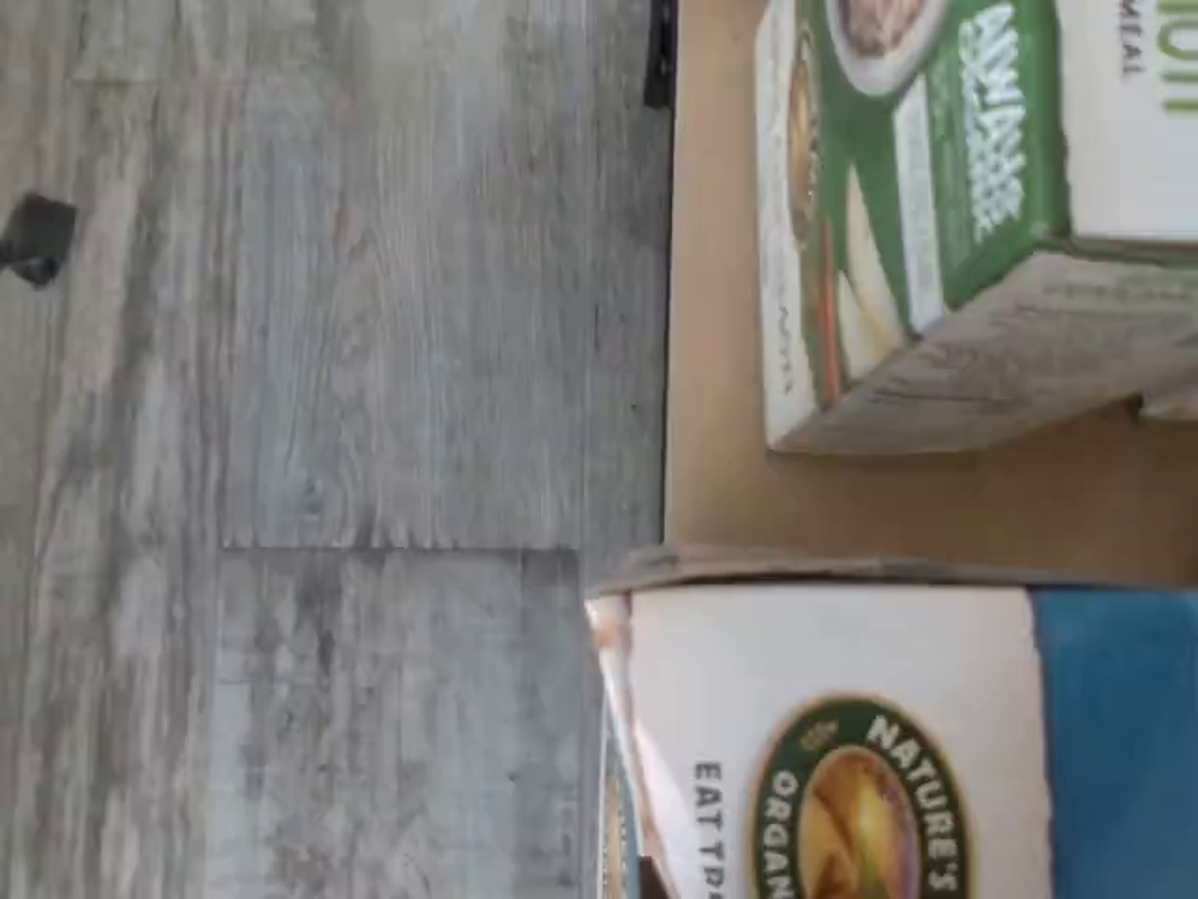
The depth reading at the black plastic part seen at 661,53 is 16 inches.
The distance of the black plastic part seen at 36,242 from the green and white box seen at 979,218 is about 15 inches.
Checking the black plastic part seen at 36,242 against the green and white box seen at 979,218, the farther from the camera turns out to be the black plastic part.
